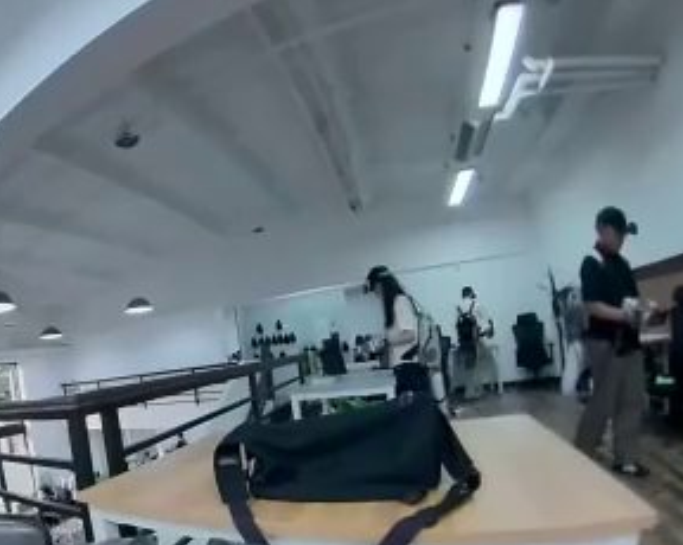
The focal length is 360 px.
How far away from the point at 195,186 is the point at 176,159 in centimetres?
78.4

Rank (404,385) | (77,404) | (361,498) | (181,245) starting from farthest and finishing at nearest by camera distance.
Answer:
(181,245), (404,385), (77,404), (361,498)

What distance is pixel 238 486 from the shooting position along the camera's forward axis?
2.019 feet

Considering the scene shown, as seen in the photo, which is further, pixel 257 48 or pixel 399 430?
pixel 257 48

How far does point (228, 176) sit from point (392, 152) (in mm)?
2277

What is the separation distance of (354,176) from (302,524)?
17.874 ft

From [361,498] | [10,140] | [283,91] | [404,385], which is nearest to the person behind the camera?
[361,498]

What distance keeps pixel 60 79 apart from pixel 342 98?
3.197 m

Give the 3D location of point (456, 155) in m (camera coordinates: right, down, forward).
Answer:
(1.310, -1.303, 4.358)

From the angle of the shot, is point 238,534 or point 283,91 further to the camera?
point 283,91

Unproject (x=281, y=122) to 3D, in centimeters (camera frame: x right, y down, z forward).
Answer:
(-59.6, -175.1, 423.8)

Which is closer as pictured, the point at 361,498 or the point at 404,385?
the point at 361,498

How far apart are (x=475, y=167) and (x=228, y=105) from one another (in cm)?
293.5

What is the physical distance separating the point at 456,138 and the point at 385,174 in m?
1.224

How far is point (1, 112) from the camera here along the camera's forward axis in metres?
1.007

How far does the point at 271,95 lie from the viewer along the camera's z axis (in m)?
3.766

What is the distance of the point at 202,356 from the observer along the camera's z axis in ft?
18.415

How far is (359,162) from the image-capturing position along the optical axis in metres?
5.385

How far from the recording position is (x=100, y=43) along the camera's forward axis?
38.37 inches

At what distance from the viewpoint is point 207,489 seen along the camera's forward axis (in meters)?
0.707

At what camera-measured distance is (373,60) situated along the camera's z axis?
11.428 feet

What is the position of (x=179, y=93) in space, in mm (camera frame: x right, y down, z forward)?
(-1423, -1856, 3305)

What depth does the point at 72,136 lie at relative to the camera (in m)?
3.173
